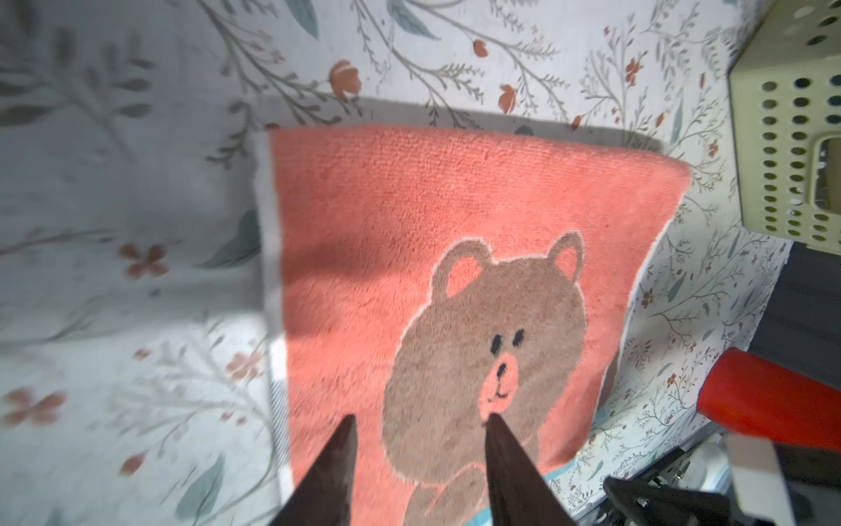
**So is the coral towel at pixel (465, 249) left of the fingers, or right of them?**
right

**How far forward must the end effector still travel before its fingertips draw level with the coral towel (centimetres)?**
7 centimetres

**Please tell me if, in the camera image, the end effector must shift up or down to be aimed at the coral towel.**
up

